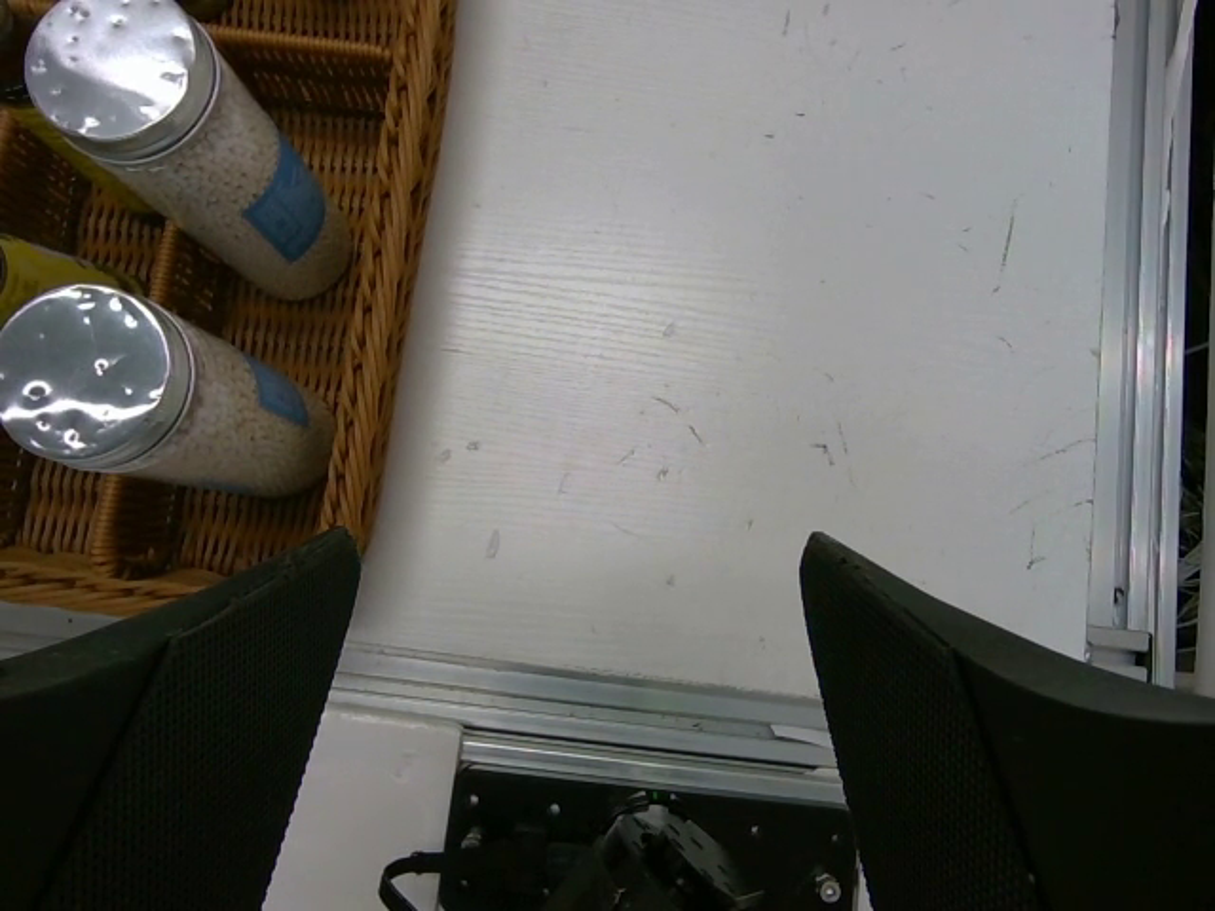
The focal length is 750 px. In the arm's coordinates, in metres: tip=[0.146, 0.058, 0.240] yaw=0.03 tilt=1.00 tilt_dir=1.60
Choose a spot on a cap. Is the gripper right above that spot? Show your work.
Cap: at (95, 361)
Going straight down, the gripper lands at: (591, 552)
Error right in the picture ≈ -0.148 m
Error up in the picture ≈ 0.055 m
Picture right, in the arm's axes = (cos(yaw), sin(yaw)) = (cos(0.03), sin(0.03)) = (1.000, 0.030)
Picture up, in the arm's axes = (-sin(yaw), cos(yaw)) = (-0.030, 1.000)
Move = error right × picture right + error up × picture up = -0.148 × (1.000, 0.030) + 0.055 × (-0.030, 1.000) = (-0.150, 0.051) m
Target = tip + move = (0.146, 0.058) + (-0.150, 0.051) = (-0.004, 0.109) m
Length of the move = √((-0.150)² + 0.051²) = 0.158 m
Lined up (within 0.02 m)? 0.158 ≥ 0.02, so no
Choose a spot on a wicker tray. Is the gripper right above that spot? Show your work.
Wicker tray: at (348, 74)
Going straight down, the gripper lands at: (591, 552)
Error right in the picture ≈ -0.120 m
Error up in the picture ≈ 0.230 m
Picture right, in the arm's axes = (cos(yaw), sin(yaw)) = (cos(0.03), sin(0.03)) = (1.000, 0.030)
Picture up, in the arm's axes = (-sin(yaw), cos(yaw)) = (-0.030, 1.000)
Move = error right × picture right + error up × picture up = -0.120 × (1.000, 0.030) + 0.230 × (-0.030, 1.000) = (-0.127, 0.226) m
Target = tip + move = (0.146, 0.058) + (-0.127, 0.226) = (0.019, 0.284) m
Length of the move = √((-0.127)² + 0.226²) = 0.259 m
Lined up (within 0.02 m)? 0.259 ≥ 0.02, so no
